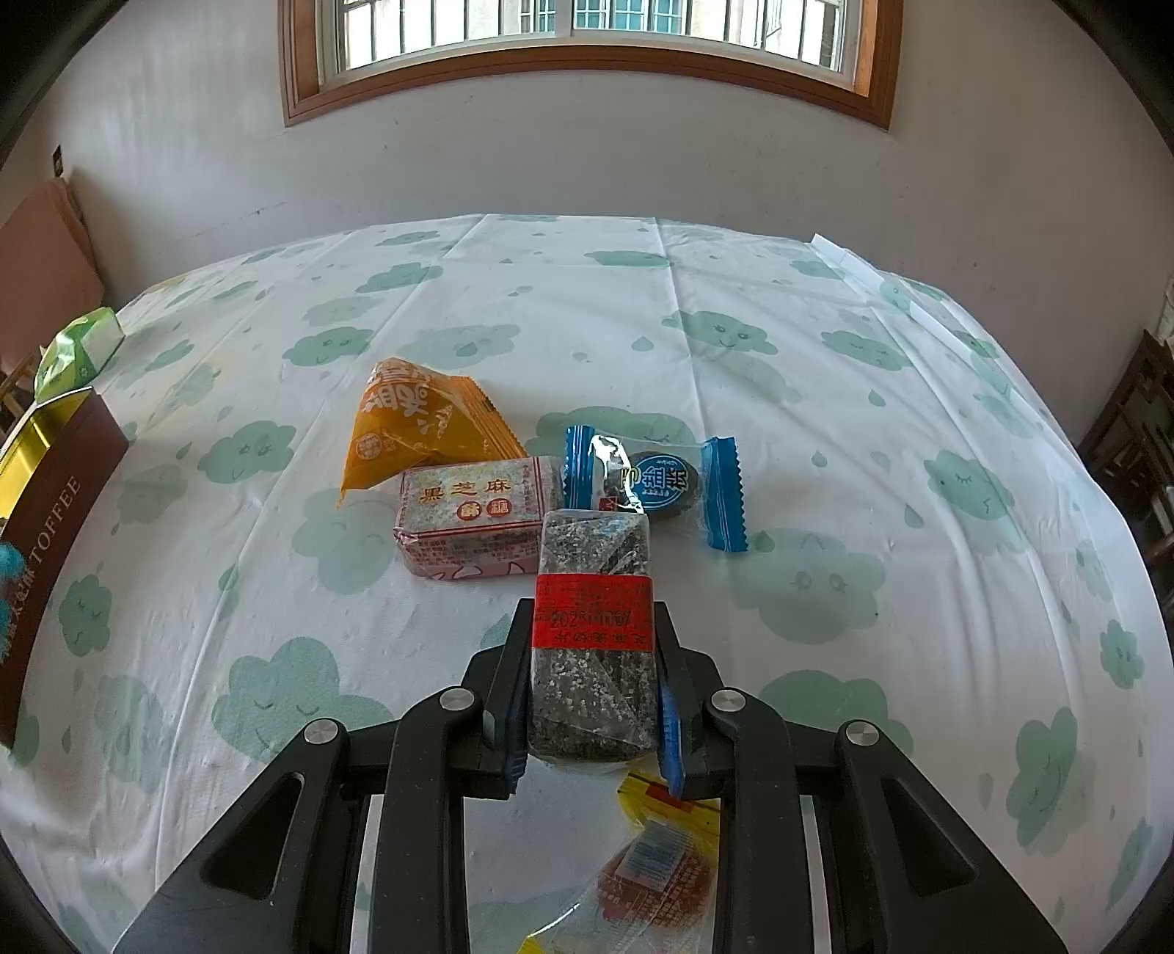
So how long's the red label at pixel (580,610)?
25mm

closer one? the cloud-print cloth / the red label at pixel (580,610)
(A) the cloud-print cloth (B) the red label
B

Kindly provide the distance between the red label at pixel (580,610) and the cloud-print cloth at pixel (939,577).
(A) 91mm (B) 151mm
B

